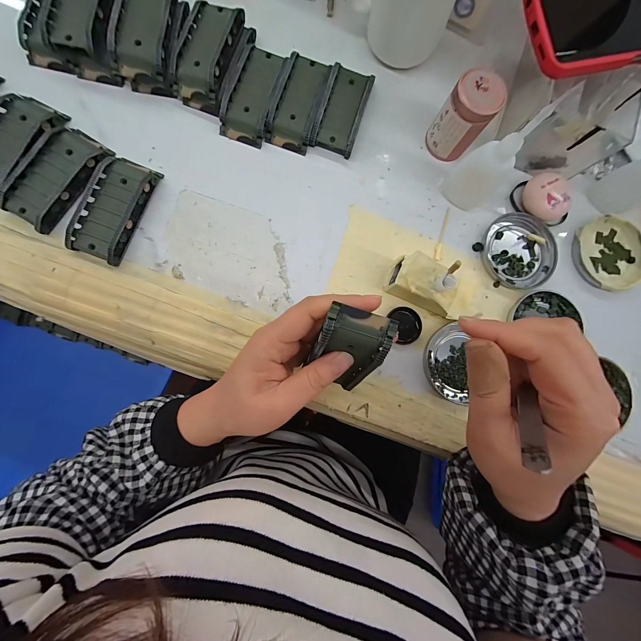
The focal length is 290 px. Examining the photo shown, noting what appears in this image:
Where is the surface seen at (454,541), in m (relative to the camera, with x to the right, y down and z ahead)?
(0.114, 0.188, 0.249)

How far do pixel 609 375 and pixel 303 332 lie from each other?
0.34 metres

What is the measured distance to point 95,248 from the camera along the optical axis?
10.31 inches

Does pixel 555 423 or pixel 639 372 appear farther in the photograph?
pixel 639 372

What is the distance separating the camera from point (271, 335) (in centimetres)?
19.0

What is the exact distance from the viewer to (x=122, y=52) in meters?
0.26

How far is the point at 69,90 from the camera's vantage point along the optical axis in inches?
11.26

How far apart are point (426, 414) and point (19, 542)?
1.017 feet

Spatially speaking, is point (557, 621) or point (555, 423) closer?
point (555, 423)

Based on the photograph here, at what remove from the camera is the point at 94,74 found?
28.4 centimetres

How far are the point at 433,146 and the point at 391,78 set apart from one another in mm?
90

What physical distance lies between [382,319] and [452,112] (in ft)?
0.73

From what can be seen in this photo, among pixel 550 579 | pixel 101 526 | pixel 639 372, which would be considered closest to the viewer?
pixel 550 579

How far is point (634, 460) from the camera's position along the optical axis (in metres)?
0.30

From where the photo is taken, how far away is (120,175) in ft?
0.88

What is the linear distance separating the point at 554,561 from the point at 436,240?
0.26 metres

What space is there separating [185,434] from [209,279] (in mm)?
138

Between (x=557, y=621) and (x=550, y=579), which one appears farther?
(x=557, y=621)

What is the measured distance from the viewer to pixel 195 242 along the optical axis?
27.9 centimetres

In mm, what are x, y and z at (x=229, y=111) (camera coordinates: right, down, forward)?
(-87, -202, 283)

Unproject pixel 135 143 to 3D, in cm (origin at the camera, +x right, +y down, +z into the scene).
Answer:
(-18.0, -17.3, 28.6)

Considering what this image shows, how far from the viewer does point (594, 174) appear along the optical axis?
0.33 m

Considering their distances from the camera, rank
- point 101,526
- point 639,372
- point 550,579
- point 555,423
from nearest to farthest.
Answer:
point 555,423, point 550,579, point 101,526, point 639,372
